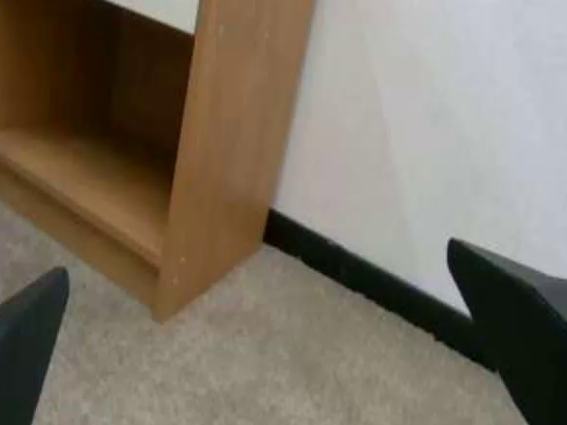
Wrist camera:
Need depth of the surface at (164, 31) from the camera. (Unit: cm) ~88.2 centimeters.
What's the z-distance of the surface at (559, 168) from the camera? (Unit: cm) ~70.3 centimeters.
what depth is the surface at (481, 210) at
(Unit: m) ~0.748 meters.
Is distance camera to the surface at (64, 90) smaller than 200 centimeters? Yes.
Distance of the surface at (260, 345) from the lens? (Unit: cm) ~63.3 centimeters.
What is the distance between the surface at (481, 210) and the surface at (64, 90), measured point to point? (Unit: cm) ~71.0 centimeters.
